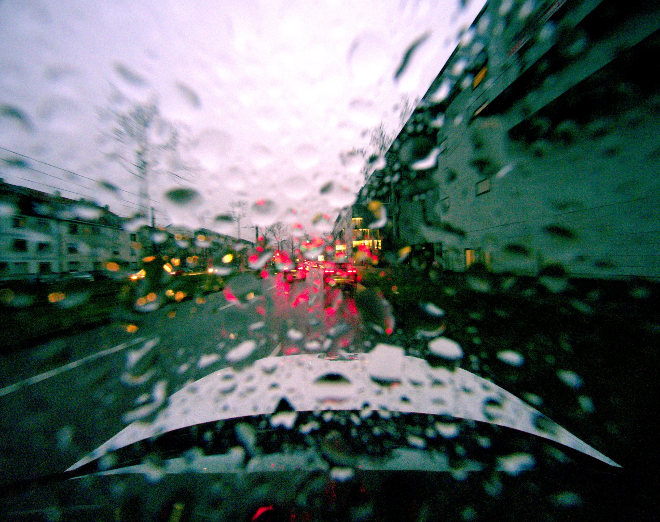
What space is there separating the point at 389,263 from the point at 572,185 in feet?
106

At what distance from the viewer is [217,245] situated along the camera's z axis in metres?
47.7

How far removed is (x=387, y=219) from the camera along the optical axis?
7614cm

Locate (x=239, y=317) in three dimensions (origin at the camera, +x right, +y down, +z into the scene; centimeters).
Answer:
(-272, 164, 704)

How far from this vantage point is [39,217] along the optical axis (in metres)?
35.1

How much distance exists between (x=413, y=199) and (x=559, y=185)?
35.1 feet

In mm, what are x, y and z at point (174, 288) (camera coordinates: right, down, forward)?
(-9310, 1663, 14323)

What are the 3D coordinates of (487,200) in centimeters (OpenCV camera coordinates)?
(1183, -453, 1911)

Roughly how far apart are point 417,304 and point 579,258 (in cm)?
1137

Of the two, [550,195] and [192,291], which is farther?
[550,195]

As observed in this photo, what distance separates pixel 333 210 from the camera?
46.1 m

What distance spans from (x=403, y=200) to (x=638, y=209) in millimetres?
10172

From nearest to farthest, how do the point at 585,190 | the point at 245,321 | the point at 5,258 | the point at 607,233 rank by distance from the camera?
the point at 245,321, the point at 607,233, the point at 585,190, the point at 5,258

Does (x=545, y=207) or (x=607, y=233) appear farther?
(x=545, y=207)

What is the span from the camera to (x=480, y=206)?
1991cm

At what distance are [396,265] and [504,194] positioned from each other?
976 inches

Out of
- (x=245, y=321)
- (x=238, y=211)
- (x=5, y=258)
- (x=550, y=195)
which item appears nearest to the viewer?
(x=245, y=321)

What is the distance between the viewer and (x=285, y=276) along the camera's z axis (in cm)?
2098

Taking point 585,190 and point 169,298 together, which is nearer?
point 169,298

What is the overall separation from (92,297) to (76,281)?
25298 mm

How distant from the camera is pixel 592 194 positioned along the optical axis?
1195cm

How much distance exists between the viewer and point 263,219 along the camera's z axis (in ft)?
118

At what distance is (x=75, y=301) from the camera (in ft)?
33.7
